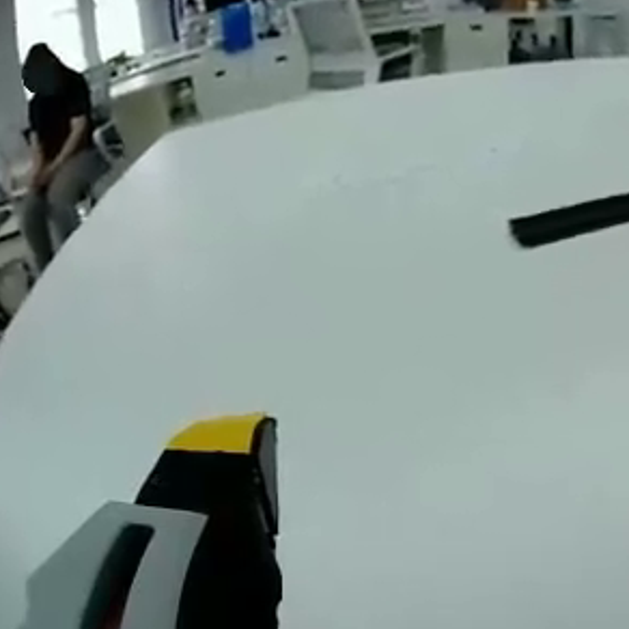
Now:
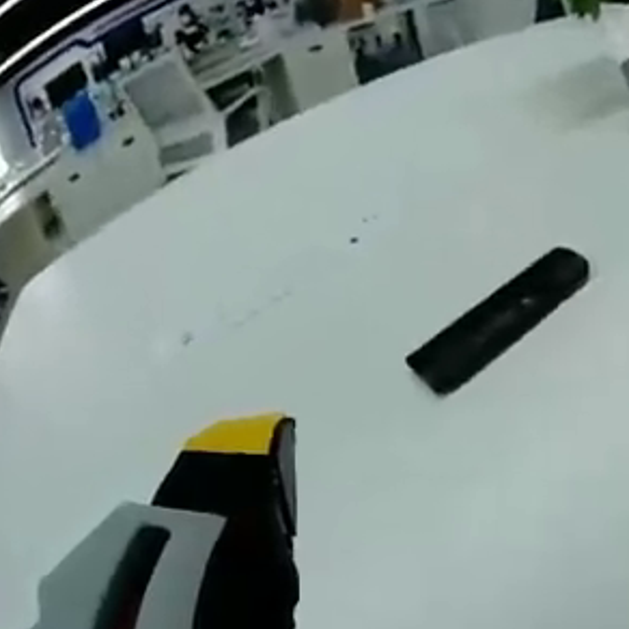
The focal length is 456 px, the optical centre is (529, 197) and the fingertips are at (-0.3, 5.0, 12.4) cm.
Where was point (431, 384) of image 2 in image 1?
[520, 239]
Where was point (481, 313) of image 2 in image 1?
[567, 211]
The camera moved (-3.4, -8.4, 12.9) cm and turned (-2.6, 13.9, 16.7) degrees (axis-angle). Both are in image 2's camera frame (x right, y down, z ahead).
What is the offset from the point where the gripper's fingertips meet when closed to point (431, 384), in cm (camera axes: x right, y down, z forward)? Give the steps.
Same point in image 1: (520, 239)
Lens distortion: too large to triangulate
Depth by eye ~ 26.8 cm
Right of the camera ~ -6.2 cm
Down from the camera ~ 11.9 cm
Offset = (right, down, depth) - fingertips = (-6.2, 11.9, 26.8) - (-0.3, 5.0, 12.4) = (-5.9, 6.9, 14.4) cm
Would the fingertips close on that exact spot? no
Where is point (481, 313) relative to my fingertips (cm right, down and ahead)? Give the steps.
Same point in image 1: (567, 211)
Lens distortion: small
Without the rotation = (567, 211) rotated by (2.6, -13.9, -16.7) degrees = (457, 195)
Disparity in y = 195 - 313 = -118 px
Pixels from centre = 195 - 197 = -2 px
Depth = (focal length * move down - pixels from centre * move ahead) / disparity = (456 * (-8.4) - (-2) * 12.9) / (-118) = (-3830.4 - (-25.8)) / (-118) = -3804.6 / (-118) = 32.2 cm
Right of the camera ~ -3.5 cm
Down from the camera ~ 8.4 cm
Offset = (right, down, depth) - fingertips = (-3.5, 8.4, 32.2) - (-0.3, 5.0, 12.4) = (-3.2, 3.4, 19.8) cm
Would the fingertips close on that exact spot? no
